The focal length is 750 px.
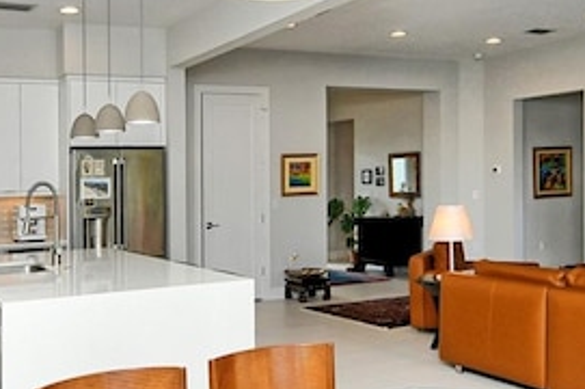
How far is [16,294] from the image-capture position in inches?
135

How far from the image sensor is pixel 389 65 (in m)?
9.72

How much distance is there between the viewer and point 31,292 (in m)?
3.50

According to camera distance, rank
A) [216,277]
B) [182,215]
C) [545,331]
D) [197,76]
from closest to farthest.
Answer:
[216,277] < [545,331] < [182,215] < [197,76]

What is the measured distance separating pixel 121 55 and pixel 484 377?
400cm

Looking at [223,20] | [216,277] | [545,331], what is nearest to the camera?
[216,277]

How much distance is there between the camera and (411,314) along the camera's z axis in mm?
7088

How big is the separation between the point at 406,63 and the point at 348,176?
4.31 metres

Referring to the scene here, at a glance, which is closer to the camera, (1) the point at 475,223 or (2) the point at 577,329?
(2) the point at 577,329

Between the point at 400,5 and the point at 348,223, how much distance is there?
5.83 metres

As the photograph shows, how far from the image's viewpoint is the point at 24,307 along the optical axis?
331 centimetres

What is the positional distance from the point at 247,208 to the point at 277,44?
1.90 meters

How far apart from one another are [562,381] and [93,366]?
9.52 feet

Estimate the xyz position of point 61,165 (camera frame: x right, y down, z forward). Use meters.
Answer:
(-2.09, -0.26, 6.55)

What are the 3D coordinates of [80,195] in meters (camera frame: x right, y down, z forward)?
(-1.85, 0.01, 6.36)

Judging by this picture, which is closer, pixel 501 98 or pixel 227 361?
pixel 227 361

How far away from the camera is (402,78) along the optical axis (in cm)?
981

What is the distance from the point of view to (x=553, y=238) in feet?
33.1

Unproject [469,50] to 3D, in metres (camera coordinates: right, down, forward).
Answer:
(2.07, -1.71, 9.18)

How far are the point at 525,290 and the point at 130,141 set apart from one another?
11.6ft

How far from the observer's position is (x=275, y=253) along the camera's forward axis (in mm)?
9094

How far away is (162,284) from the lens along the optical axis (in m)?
3.74

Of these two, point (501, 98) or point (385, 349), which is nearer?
point (385, 349)
